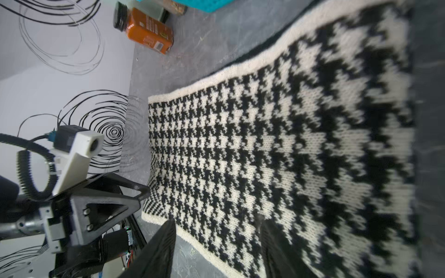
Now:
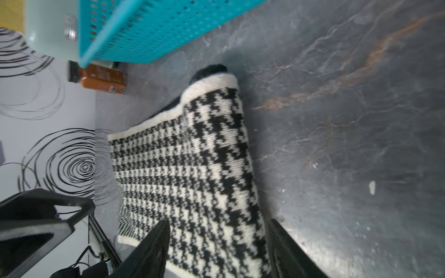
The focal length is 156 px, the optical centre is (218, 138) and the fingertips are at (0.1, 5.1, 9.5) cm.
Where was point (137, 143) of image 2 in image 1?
[183, 107]
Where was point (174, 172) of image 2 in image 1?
[238, 144]
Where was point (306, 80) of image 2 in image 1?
out of view
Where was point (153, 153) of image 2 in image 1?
[206, 119]
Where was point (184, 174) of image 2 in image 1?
[259, 147]
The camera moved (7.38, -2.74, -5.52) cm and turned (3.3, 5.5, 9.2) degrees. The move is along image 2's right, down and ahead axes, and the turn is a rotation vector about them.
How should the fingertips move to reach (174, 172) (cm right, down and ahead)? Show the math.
In image 1: (238, 144)
Lens distortion: small
With the camera's turn undone = (238, 144) rotated by (-3.3, -5.5, -9.2) degrees = (224, 151)
Disparity in x = 224 − 174 = 50 px
Pixels from centre = 224 − 218 = 6 px
Depth = (focal length × move right − pixels from centre × move ahead) / disparity = (156 × 7.38 − 6 × (-5.52)) / 50 = (1151.28 − (-33.12)) / 50 = 1184.4 / 50 = 23.7 cm
Right of the camera ≈ -6.6 cm
Down from the camera ≈ 4.7 cm
From the fingertips = (right, down, depth) − fingertips = (-6.6, 4.7, 23.7) − (0.1, 5.1, 9.5) = (-6.7, -0.4, 14.2) cm
Between the fingers? no
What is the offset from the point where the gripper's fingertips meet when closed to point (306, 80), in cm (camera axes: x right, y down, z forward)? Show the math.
In image 1: out of view, so can't triangulate
Depth ≈ 13.7 cm
Right of the camera ≈ 7.8 cm
Down from the camera ≈ -4.7 cm
From the fingertips = (right, down, depth) − fingertips = (7.8, -4.7, 13.7) − (0.1, 5.1, 9.5) = (7.7, -9.8, 4.2) cm
Between the fingers? no
